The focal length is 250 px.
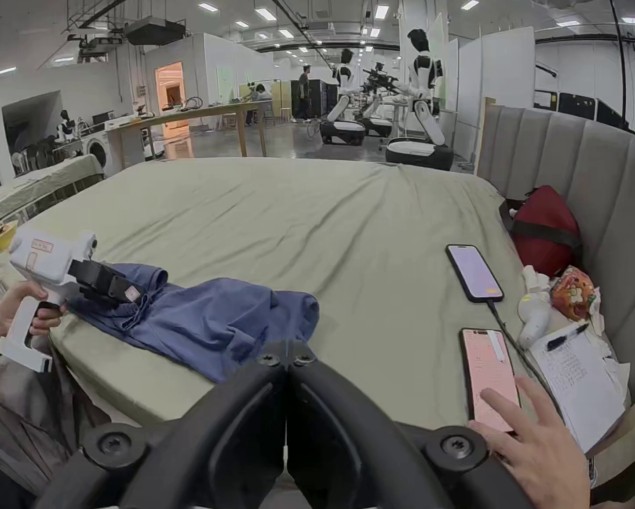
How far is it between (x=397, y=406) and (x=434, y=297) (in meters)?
0.204

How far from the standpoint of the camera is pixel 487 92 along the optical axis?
2129 millimetres

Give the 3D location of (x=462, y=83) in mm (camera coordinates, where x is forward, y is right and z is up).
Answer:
(2730, 2236, 2426)

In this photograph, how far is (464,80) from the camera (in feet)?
8.709

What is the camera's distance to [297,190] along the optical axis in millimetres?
765

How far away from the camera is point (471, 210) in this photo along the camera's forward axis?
658 mm

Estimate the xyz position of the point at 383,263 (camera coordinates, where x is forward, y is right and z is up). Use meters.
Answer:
(0.463, 0.124, -0.017)

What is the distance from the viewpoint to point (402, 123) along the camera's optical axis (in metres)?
3.910

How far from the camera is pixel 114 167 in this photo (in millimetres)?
2097

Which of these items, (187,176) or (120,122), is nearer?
(187,176)

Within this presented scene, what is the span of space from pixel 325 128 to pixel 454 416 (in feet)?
12.884

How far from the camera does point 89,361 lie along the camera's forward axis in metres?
0.231

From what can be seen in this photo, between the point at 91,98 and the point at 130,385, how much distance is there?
845.2 cm

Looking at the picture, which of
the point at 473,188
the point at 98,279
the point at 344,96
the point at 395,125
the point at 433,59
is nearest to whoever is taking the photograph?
the point at 98,279

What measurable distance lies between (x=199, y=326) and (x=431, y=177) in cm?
96.4

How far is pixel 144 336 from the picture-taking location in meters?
0.274

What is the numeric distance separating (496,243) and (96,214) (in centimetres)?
123.1

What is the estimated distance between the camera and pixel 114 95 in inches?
184.92

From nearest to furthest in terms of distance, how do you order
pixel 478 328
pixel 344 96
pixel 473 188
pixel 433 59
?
pixel 478 328 < pixel 473 188 < pixel 433 59 < pixel 344 96

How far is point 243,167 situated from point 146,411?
0.998 m

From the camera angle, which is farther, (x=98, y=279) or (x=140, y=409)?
(x=98, y=279)

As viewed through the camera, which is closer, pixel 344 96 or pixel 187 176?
pixel 187 176

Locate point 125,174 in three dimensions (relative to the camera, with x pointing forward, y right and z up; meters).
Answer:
(1.107, -1.113, 0.458)
